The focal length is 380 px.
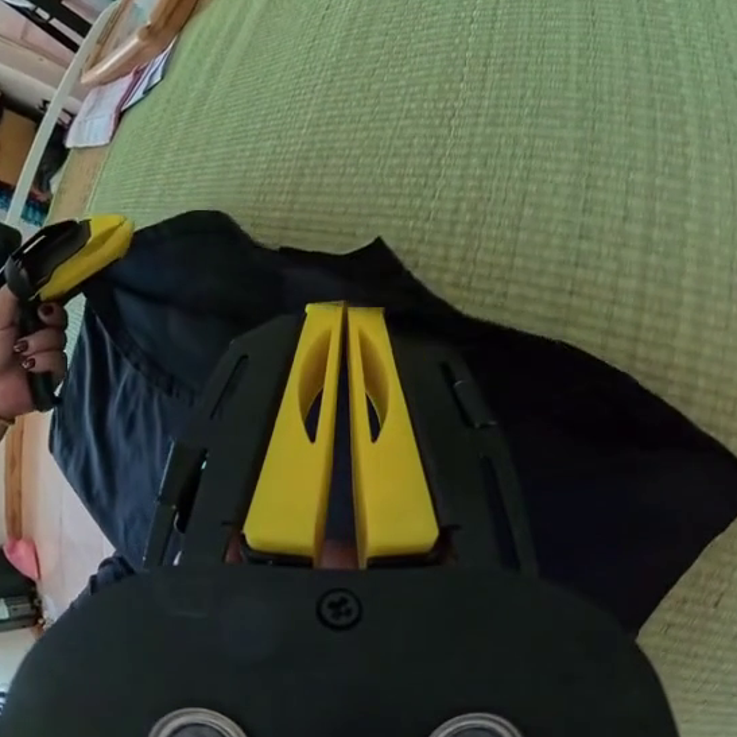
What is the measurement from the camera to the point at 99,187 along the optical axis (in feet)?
1.716

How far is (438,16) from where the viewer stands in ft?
0.740

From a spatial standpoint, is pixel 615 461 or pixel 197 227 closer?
pixel 615 461

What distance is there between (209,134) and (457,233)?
33.8 centimetres

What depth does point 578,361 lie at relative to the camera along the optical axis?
181 millimetres

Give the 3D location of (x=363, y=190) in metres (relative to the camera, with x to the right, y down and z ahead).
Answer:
(-0.003, -0.130, 0.256)

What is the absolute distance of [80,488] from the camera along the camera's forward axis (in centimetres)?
39.4

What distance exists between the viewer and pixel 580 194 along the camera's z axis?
0.607 ft

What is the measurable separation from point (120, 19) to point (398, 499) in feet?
3.714

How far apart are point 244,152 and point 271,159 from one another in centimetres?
4.6

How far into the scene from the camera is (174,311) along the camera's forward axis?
336 millimetres

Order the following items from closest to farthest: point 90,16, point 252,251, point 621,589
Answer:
point 621,589
point 252,251
point 90,16

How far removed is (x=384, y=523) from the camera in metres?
0.067

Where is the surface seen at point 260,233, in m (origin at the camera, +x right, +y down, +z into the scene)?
(-0.094, -0.116, 0.305)

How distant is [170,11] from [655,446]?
0.857m

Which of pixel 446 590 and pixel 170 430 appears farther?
pixel 170 430

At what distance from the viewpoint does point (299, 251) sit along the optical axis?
0.273 meters

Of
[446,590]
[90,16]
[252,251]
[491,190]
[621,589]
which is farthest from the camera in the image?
[90,16]

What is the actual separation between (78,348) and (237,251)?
339 millimetres

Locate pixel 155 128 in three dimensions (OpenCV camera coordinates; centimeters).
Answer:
(-32.1, -35.3, 43.5)

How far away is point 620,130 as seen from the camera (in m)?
0.170

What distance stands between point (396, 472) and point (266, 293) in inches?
9.16

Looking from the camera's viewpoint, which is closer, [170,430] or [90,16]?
[170,430]
